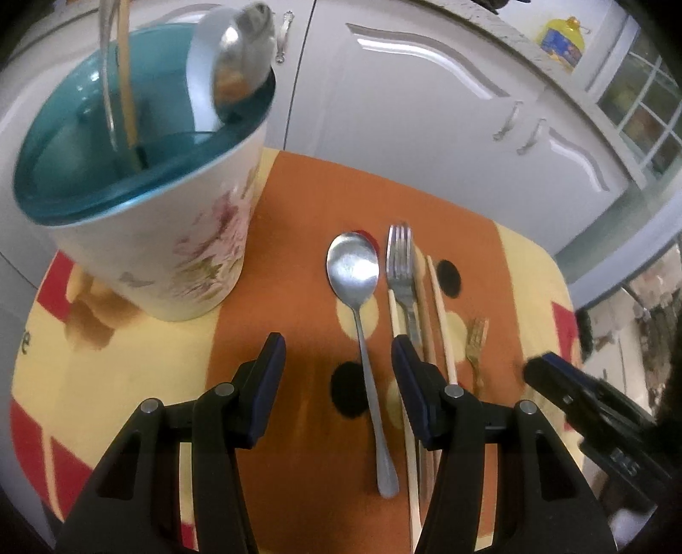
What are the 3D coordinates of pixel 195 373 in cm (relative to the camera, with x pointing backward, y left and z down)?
(-13.1, 8.4, 5.6)

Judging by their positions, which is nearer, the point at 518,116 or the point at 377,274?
the point at 377,274

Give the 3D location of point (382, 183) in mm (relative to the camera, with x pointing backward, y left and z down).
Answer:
(-254, -47, -98)

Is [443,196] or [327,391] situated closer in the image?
[327,391]

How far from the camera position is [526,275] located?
0.252 m

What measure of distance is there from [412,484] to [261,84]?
0.717 ft

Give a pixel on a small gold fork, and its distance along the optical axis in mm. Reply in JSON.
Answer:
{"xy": [475, 341], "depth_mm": 189}

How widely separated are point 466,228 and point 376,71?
1.100 feet

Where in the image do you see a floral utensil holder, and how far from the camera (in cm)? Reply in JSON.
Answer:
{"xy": [171, 238], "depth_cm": 7.2}

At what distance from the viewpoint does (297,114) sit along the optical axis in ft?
1.484

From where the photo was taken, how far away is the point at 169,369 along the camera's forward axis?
12.7cm

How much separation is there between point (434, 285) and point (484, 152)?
43.7 centimetres

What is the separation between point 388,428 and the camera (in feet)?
0.470

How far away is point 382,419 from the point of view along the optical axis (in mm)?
146

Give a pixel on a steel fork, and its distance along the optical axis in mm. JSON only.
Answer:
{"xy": [400, 272], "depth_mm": 199}

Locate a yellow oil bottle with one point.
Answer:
[559,38]

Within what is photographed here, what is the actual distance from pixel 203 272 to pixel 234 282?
0.175ft

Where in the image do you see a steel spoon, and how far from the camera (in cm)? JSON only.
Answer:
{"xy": [355, 290], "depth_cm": 17.6}

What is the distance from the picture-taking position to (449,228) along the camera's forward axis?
0.246m

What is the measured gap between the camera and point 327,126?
470 mm

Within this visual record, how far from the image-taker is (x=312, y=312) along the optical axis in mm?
169

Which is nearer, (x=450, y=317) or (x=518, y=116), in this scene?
(x=450, y=317)
